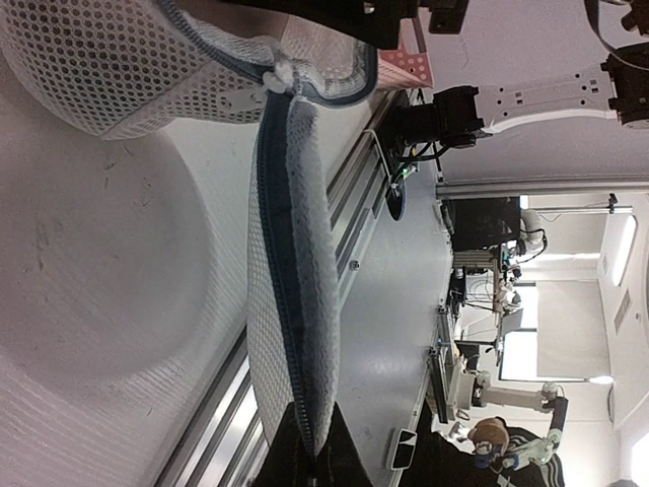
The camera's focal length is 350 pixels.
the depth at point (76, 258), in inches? 5.7 in from the camera.
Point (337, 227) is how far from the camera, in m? The camera is 0.357 m from point (337, 227).
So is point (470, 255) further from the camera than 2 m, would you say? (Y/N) Y
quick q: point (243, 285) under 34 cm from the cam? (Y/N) Y
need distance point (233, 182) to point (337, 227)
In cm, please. Straight line: 14.3 cm.
